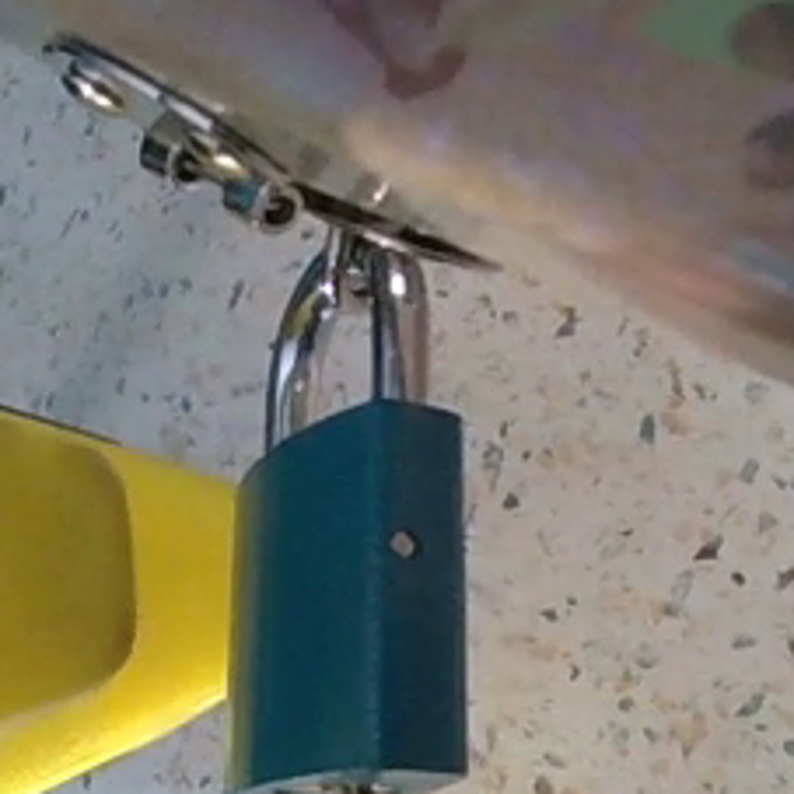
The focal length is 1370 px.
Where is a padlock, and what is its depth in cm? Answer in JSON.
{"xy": [348, 659], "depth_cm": 8.5}
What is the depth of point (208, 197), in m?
0.206
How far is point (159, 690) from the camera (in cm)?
12.7
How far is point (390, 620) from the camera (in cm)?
8.5
